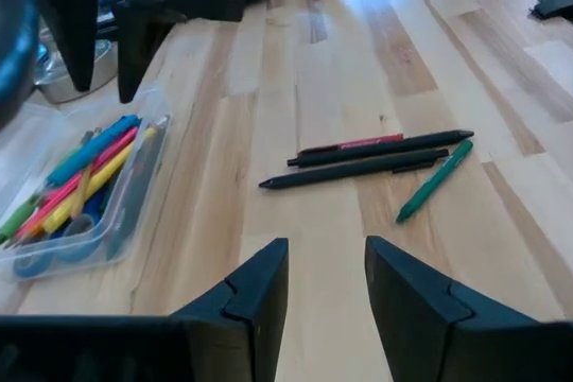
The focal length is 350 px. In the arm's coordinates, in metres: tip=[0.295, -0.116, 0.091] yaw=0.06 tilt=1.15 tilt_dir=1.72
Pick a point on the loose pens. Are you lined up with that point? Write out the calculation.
Loose pens: pixel (381, 159)
Where the gripper would land, going straight down: (355, 362)
Gap right in the image ≈ 0.038 m
Gap up in the image ≈ 0.140 m
Image right, in the arm's axes = (cos(yaw), sin(yaw)) = (cos(0.06), sin(0.06)) = (0.998, 0.060)
Image up, in the arm's axes = (-sin(yaw), cos(yaw)) = (-0.060, 0.998)
Move = gap right × image right + gap up × image up = 0.038 × (0.998, 0.060) + 0.140 × (-0.060, 0.998) = (0.030, 0.142) m
Target = tip + move = (0.295, -0.116) + (0.030, 0.142) = (0.325, 0.026) m
Distance to move = √(0.030² + 0.142²) = 0.145 m
Lined up (within 0.02 m)? 0.145 ≥ 0.02, so no
